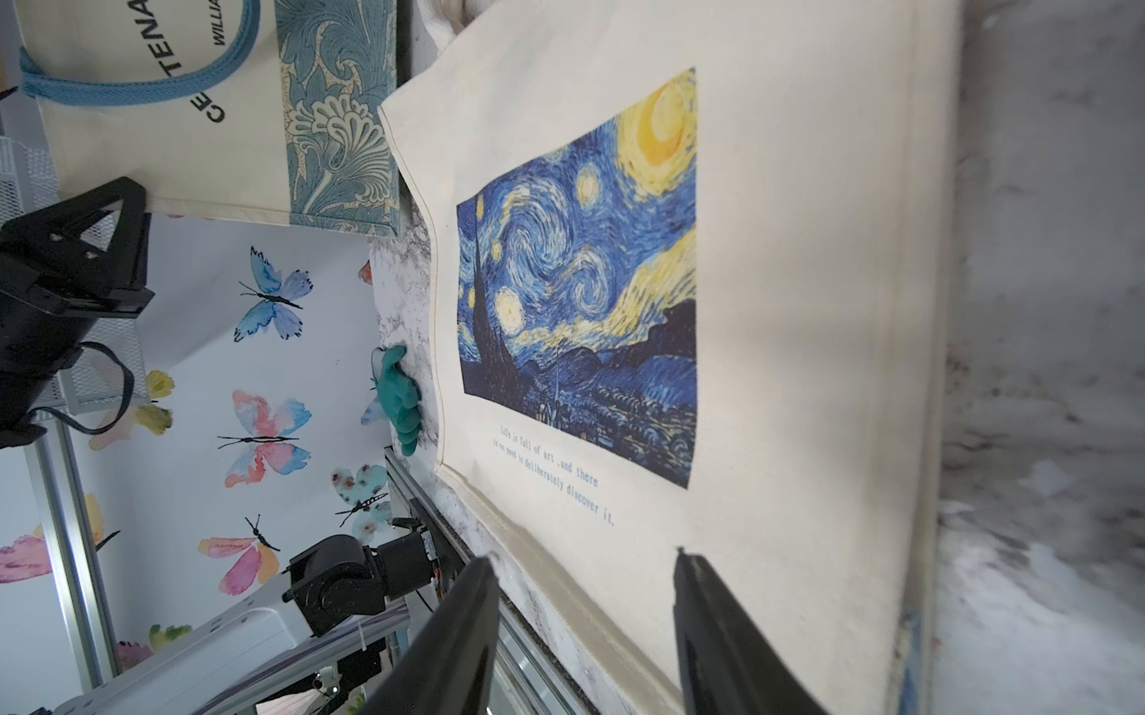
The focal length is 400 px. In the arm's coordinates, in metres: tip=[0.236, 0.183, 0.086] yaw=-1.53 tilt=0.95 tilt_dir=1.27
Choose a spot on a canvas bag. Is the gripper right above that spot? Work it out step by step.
Canvas bag: at (268, 150)
Going straight down, the gripper lands at: (753, 485)
Error right in the picture ≈ -0.388 m
Error up in the picture ≈ 0.162 m
Picture right, in the arm's axes = (cos(yaw), sin(yaw)) = (cos(-1.53), sin(-1.53)) = (0.041, -0.999)
Picture up, in the arm's axes = (-sin(yaw), cos(yaw)) = (0.999, 0.041)
Move = error right × picture right + error up × picture up = -0.388 × (0.041, -0.999) + 0.162 × (0.999, 0.041) = (0.146, 0.394) m
Goal = tip + move = (0.236, 0.183) + (0.146, 0.394) = (0.382, 0.577) m
Distance to move = √(0.146² + 0.394²) = 0.420 m
Lined up (within 0.02 m)? 0.420 ≥ 0.02, so no
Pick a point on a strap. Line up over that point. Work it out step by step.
Strap: at (180, 85)
Going straight down, the gripper lands at: (753, 485)
Error right in the picture ≈ -0.372 m
Error up in the picture ≈ 0.193 m
Picture right, in the arm's axes = (cos(yaw), sin(yaw)) = (cos(-1.53), sin(-1.53)) = (0.041, -0.999)
Picture up, in the arm's axes = (-sin(yaw), cos(yaw)) = (0.999, 0.041)
Move = error right × picture right + error up × picture up = -0.372 × (0.041, -0.999) + 0.193 × (0.999, 0.041) = (0.178, 0.380) m
Goal = tip + move = (0.236, 0.183) + (0.178, 0.380) = (0.414, 0.563) m
Distance to move = √(0.178² + 0.380²) = 0.420 m
Lined up before moving (within 0.02 m)? 0.420 ≥ 0.02, so no
